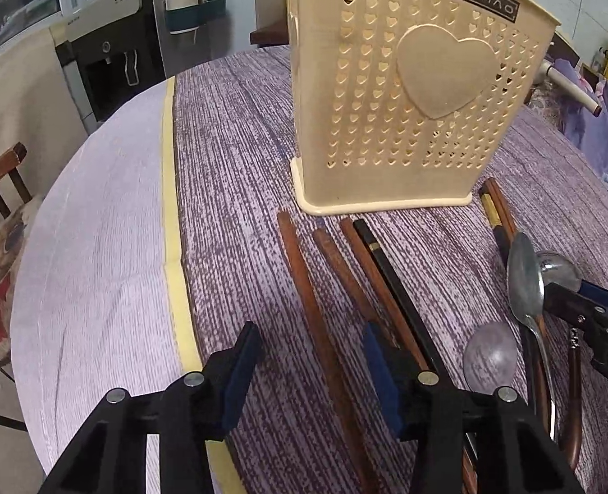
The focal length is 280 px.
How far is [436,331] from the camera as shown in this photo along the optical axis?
0.125 m

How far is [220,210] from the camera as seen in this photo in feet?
0.555

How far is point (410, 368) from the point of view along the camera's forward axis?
0.250ft

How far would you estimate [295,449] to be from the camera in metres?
0.094

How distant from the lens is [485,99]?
0.106m

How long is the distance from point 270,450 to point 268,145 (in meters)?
0.205

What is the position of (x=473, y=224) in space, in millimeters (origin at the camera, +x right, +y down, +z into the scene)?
(118, -16, 167)

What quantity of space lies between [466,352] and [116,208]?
0.799 ft

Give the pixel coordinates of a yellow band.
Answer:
[171,205]

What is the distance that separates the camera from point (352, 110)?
0.112m

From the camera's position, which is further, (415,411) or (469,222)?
(469,222)

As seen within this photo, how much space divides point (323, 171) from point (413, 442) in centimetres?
14.2

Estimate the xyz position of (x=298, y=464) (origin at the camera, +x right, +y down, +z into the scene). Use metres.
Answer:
(-0.003, 0.091, 0.090)

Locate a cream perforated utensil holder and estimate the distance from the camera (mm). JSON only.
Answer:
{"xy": [404, 102], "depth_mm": 109}

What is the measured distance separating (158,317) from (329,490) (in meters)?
0.118

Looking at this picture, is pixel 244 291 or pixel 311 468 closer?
pixel 311 468

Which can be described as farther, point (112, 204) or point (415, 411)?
point (112, 204)

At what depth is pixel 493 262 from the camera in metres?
0.149

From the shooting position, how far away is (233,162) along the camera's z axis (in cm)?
19.9
